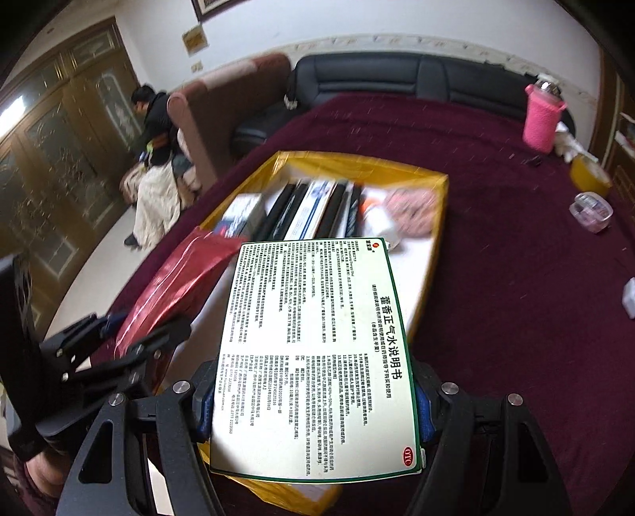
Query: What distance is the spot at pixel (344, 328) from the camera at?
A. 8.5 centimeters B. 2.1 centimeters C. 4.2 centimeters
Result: A.
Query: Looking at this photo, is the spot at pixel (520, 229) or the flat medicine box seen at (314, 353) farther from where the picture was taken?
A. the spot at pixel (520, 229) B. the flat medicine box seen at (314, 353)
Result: A.
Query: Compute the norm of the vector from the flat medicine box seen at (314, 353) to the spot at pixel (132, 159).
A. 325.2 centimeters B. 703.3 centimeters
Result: A.
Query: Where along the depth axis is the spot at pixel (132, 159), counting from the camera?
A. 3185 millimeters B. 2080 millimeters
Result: B.
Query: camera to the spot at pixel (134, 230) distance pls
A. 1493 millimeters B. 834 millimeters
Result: A.
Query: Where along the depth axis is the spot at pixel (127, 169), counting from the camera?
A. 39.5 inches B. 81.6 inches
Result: B.
